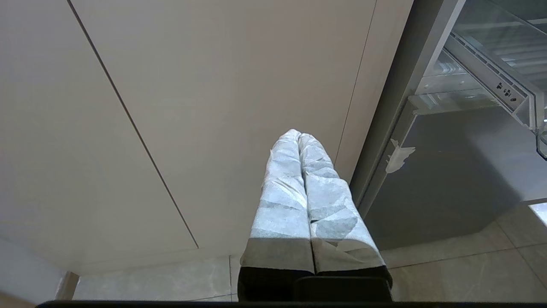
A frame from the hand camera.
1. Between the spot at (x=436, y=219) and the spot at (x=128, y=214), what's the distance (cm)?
97.7
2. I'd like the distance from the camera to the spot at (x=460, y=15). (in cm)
51.2
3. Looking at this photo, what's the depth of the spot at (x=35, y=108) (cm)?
48.1
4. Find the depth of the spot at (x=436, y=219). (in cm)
95.5
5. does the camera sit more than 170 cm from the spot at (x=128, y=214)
Nope
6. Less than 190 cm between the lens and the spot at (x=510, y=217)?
Yep
